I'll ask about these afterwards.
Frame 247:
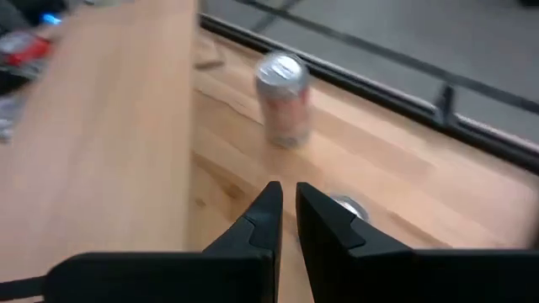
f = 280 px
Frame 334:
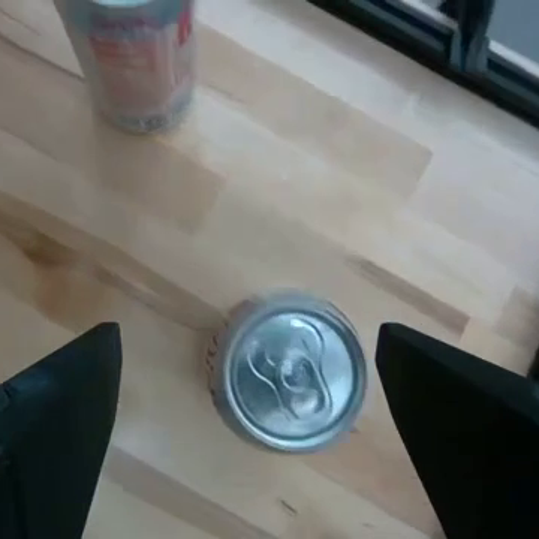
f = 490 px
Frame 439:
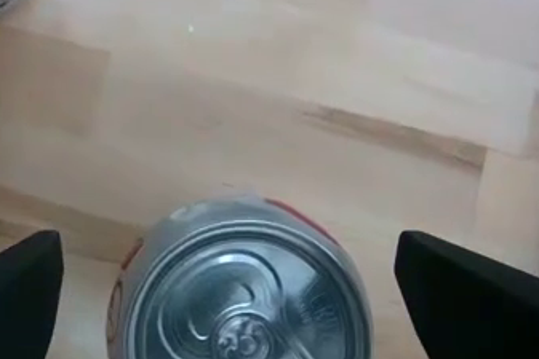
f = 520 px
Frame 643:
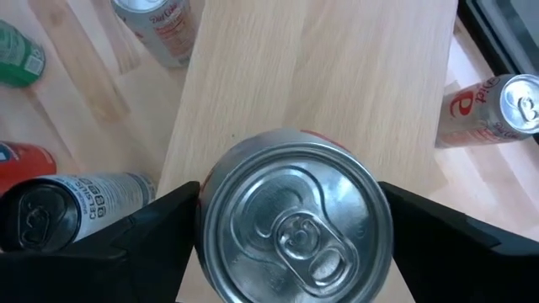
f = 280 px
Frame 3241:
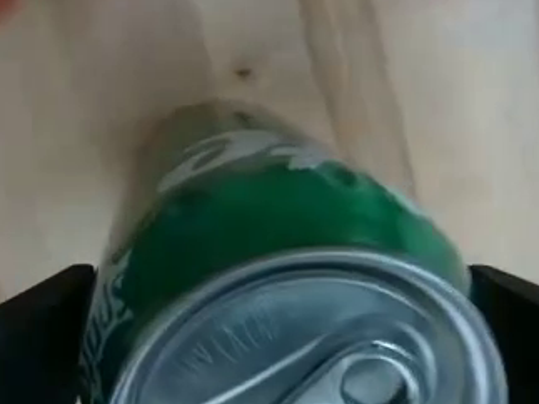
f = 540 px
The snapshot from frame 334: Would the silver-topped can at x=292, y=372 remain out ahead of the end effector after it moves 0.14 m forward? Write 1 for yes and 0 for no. 0
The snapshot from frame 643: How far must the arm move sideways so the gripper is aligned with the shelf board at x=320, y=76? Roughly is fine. 0.03 m right.
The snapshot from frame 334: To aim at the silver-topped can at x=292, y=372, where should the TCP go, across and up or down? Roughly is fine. 0.02 m right, 0.04 m down.
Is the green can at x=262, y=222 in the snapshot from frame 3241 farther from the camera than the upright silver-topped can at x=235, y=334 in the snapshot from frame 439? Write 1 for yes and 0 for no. 0
